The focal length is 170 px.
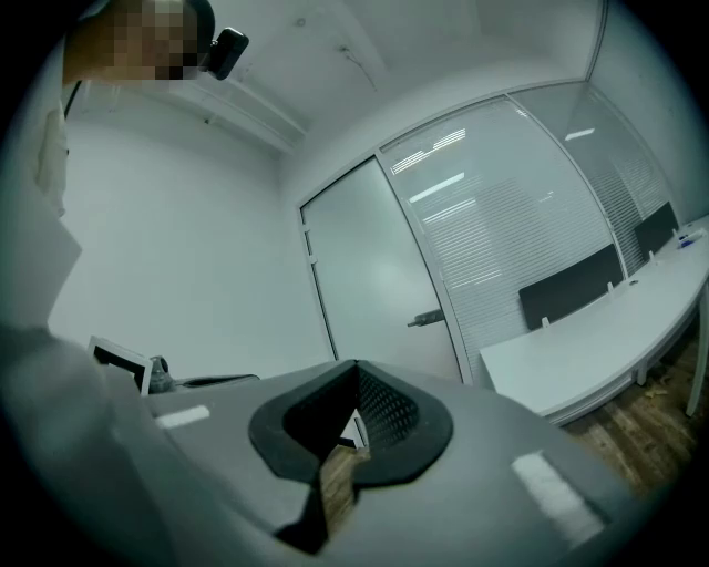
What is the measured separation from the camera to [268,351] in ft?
3.461

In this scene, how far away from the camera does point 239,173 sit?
1328mm

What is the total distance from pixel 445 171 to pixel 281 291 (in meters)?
1.504

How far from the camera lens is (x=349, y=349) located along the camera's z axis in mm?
1165

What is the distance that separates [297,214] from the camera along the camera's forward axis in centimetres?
151.8

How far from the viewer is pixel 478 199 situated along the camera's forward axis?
0.788 metres

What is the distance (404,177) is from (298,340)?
1.439 m

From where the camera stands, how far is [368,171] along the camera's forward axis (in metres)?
1.179

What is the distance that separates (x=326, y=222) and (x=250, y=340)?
107.4cm

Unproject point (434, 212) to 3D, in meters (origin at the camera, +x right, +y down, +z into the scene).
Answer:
(0.476, -0.414, 0.918)

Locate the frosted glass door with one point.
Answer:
(371, 272)

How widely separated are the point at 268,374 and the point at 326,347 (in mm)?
467

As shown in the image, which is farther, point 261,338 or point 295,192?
point 295,192

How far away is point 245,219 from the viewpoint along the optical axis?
1.259 meters

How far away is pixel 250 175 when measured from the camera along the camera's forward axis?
143.1cm

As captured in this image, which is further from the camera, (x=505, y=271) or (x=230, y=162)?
(x=230, y=162)

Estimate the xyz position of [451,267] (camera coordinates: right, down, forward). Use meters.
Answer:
(0.535, -0.073, 0.866)
